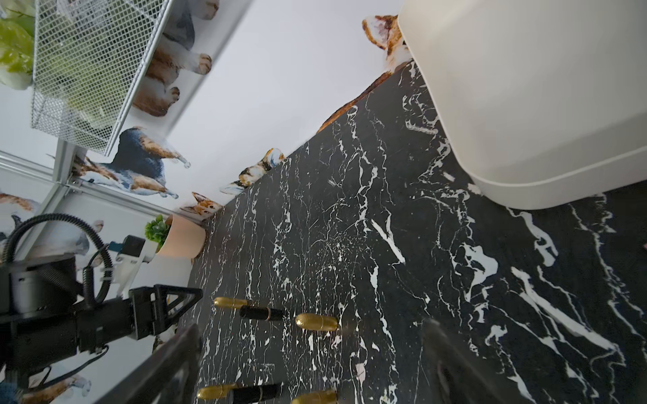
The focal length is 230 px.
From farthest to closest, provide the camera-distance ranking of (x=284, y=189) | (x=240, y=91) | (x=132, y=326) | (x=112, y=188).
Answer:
(x=112, y=188) > (x=284, y=189) > (x=240, y=91) > (x=132, y=326)

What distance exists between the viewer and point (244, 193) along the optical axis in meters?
0.724

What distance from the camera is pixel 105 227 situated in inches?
31.27

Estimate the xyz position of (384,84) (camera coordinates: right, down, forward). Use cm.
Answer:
(13.7, -21.7, 43.8)

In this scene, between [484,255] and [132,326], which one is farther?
[132,326]

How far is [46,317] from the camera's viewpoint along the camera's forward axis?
0.273 m

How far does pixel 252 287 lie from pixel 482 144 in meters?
0.492

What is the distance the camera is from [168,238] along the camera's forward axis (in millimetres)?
714

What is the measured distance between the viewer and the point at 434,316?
25.3 cm

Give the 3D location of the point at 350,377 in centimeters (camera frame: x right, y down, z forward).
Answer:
(4.9, 21.1, 29.5)

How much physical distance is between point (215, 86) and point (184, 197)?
0.464 metres

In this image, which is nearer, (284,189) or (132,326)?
(132,326)

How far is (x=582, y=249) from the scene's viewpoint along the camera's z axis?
0.193 meters

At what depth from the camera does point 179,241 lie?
0.733 metres

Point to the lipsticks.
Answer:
(316, 322)

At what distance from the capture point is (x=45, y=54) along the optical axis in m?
0.335

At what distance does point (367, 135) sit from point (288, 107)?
200 mm

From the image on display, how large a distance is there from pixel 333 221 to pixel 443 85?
0.851 feet
